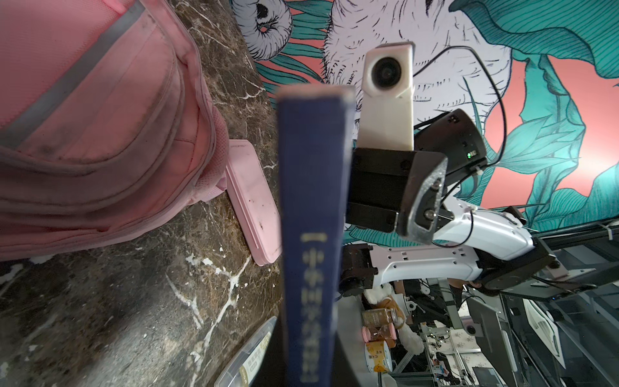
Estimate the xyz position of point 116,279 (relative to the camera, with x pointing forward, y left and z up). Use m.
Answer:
(0.191, 0.164, -0.077)

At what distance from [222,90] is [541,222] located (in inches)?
35.82

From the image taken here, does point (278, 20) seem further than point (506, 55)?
Yes

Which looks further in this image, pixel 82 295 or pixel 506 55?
pixel 506 55

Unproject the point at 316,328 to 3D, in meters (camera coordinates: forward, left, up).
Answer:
(0.050, -0.003, -0.030)

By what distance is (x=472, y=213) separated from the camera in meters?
0.339

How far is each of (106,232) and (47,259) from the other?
4.5cm

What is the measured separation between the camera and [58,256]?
0.164 meters

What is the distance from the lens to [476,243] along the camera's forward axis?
346 mm

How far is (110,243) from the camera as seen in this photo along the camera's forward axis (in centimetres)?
17.4

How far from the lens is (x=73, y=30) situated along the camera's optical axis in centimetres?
17.1

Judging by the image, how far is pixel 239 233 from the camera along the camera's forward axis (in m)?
0.352

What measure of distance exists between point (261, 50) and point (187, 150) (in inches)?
22.54

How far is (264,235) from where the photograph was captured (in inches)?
14.01

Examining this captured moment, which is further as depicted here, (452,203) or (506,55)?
(506,55)

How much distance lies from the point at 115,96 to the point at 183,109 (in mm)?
85

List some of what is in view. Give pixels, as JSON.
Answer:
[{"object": "book", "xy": [311, 201]}]

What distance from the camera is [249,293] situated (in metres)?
0.329
